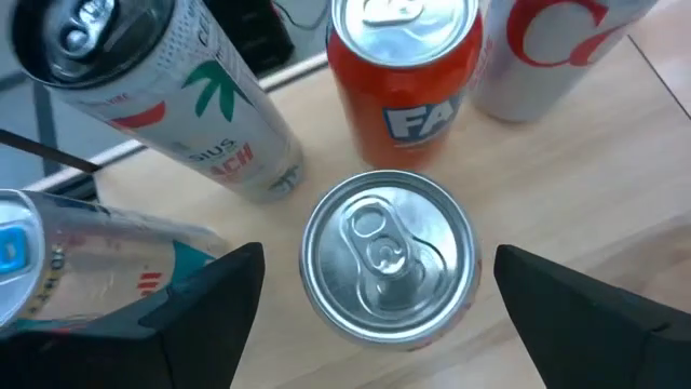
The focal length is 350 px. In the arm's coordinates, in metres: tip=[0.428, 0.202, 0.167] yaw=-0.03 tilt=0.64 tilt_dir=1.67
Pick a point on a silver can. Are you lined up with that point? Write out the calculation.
Silver can: at (389, 254)
Going straight down, the gripper lands at: (381, 258)
Gap right in the picture ≈ 0.003 m
Gap up in the picture ≈ 0.001 m
Picture right, in the arm's axes = (cos(yaw), sin(yaw)) = (cos(-0.03), sin(-0.03)) = (1.000, -0.030)
Picture up, in the arm's axes = (-sin(yaw), cos(yaw)) = (0.030, 1.000)
Move = gap right × picture right + gap up × picture up = 0.003 × (1.000, -0.030) + 0.001 × (0.030, 1.000) = (0.003, 0.001) m
New position = tip + move = (0.428, 0.202) + (0.003, 0.001) = (0.431, 0.203) m
Distance to move = √(0.003² + 0.001²) = 0.003 m
Lined up (within 0.02 m)? 0.003 < 0.02, so yes
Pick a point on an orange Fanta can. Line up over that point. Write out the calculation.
Orange Fanta can: at (405, 80)
Going straight down, the gripper lands at: (381, 258)
Gap right in the picture ≈ 0.011 m
Gap up in the picture ≈ 0.064 m
Picture right, in the arm's axes = (cos(yaw), sin(yaw)) = (cos(-0.03), sin(-0.03)) = (1.000, -0.030)
Picture up, in the arm's axes = (-sin(yaw), cos(yaw)) = (0.030, 1.000)
Move = gap right × picture right + gap up × picture up = 0.011 × (1.000, -0.030) + 0.064 × (0.030, 1.000) = (0.013, 0.064) m
New position = tip + move = (0.428, 0.202) + (0.013, 0.064) = (0.441, 0.266) m
Distance to move = √(0.013² + 0.064²) = 0.065 m
Already lined up (within 0.02 m)? 0.065 ≥ 0.02, so no
